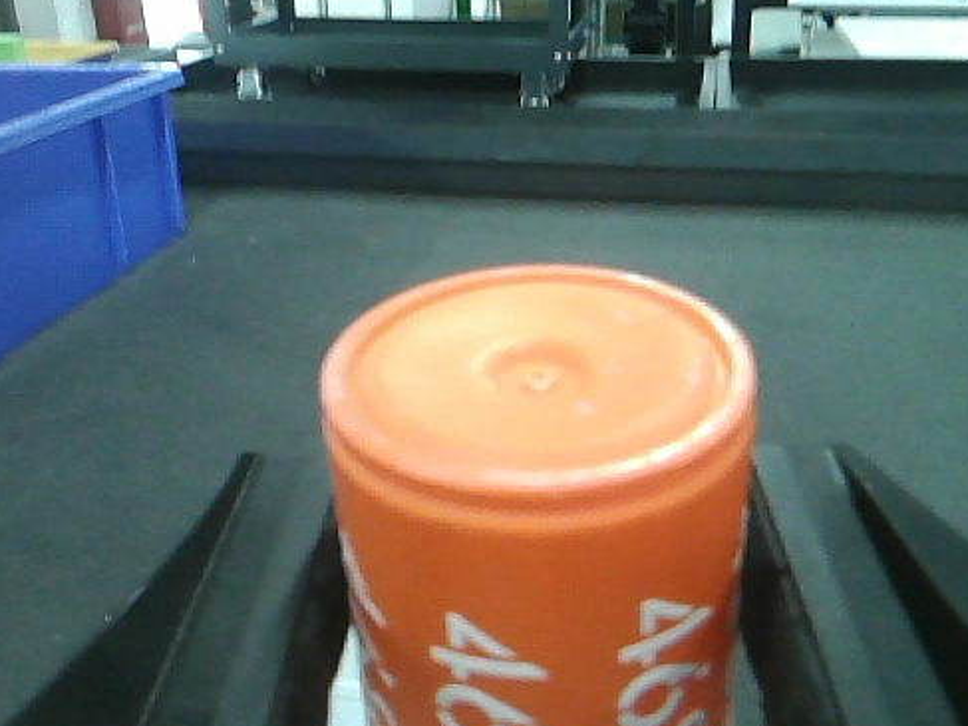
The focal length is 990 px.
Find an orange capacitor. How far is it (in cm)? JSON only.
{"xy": [537, 498], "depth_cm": 8.1}
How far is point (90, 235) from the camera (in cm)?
84.2
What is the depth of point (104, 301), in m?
0.849
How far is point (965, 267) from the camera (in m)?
0.893
